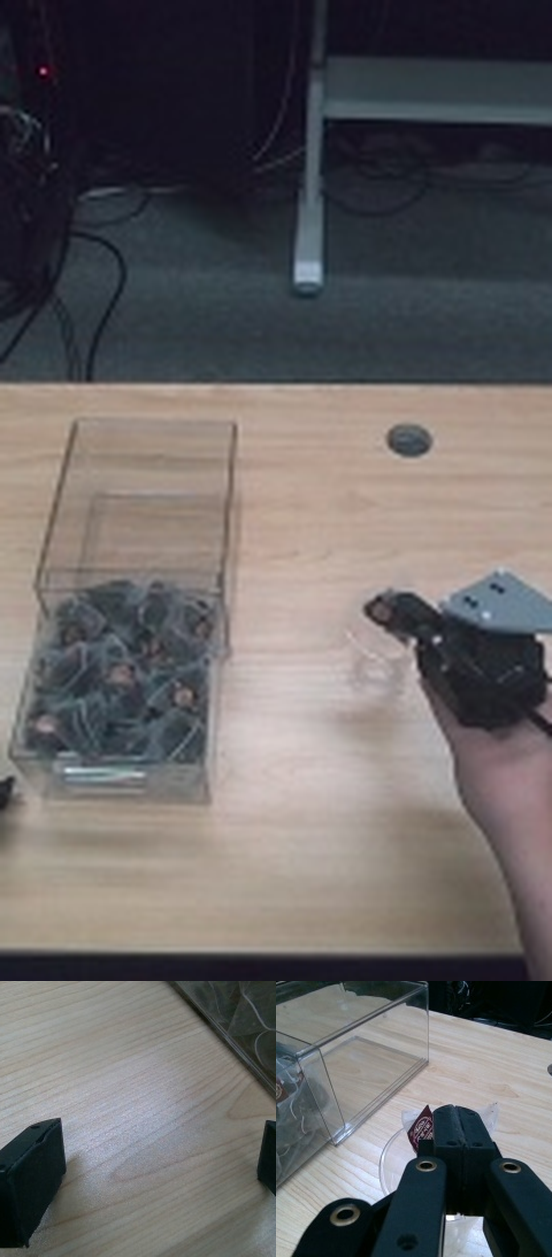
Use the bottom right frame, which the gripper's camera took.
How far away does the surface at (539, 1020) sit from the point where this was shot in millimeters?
1709 millimeters

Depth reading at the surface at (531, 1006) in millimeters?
1445 millimeters

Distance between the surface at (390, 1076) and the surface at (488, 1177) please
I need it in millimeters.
245 millimeters

